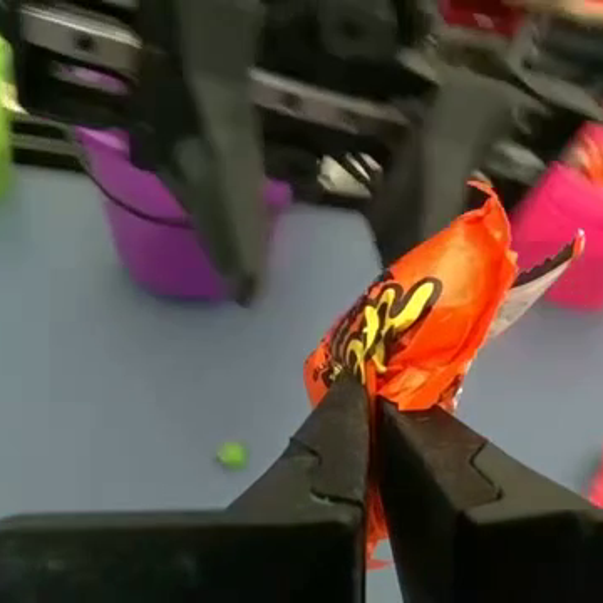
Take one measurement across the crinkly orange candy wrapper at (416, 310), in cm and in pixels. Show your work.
True size ≈ 2.3 cm
Opposite edges: (380, 275), (470, 361)
Size in pixels = √((470 − 380)² + (361 − 275)²) = 124 px
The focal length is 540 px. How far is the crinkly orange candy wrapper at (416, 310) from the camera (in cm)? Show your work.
Depth = focal length × true size ÷ size in pixels = 540 × 2.3 ÷ 124 = 10.0 cm
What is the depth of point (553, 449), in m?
0.35
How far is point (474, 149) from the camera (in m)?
0.16
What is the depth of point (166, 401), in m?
0.33
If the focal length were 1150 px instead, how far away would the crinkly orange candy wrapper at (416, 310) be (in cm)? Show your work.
Depth = focal length × true size ÷ size in pixels = 1150 × 2.3 ÷ 124 = 21.3 cm
